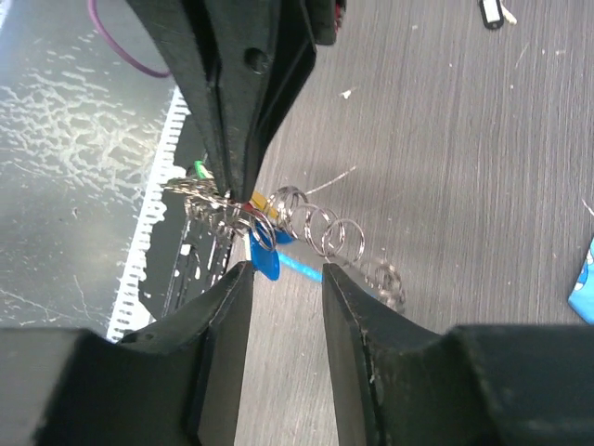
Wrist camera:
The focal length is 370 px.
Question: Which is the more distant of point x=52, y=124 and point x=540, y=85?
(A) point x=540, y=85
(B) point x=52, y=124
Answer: (B) point x=52, y=124

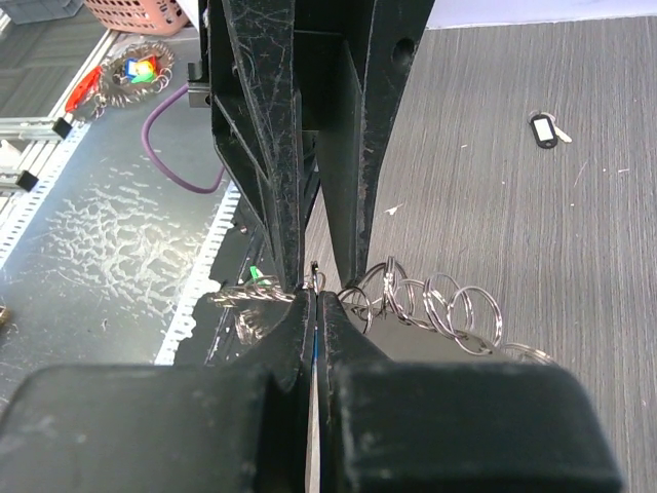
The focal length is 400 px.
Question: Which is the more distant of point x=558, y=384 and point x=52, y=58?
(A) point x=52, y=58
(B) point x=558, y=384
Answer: (A) point x=52, y=58

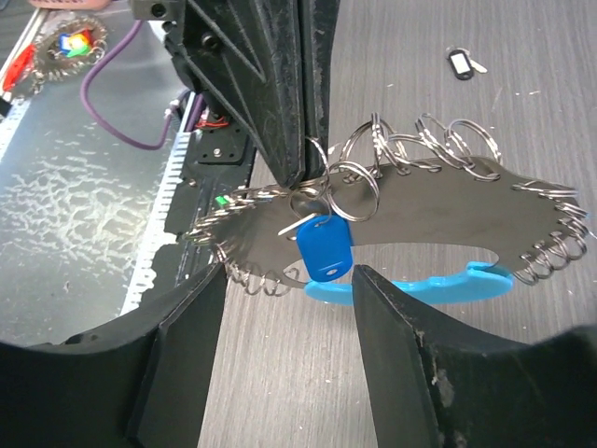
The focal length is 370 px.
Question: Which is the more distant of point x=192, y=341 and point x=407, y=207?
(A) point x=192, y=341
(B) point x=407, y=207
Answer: (B) point x=407, y=207

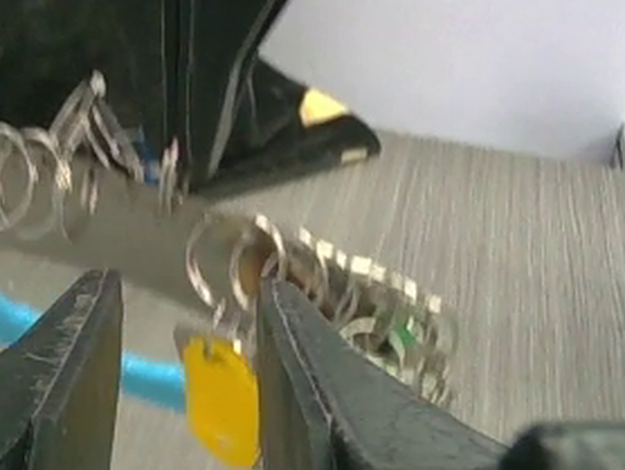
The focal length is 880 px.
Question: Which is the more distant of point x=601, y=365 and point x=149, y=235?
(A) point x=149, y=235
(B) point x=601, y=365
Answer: (B) point x=601, y=365

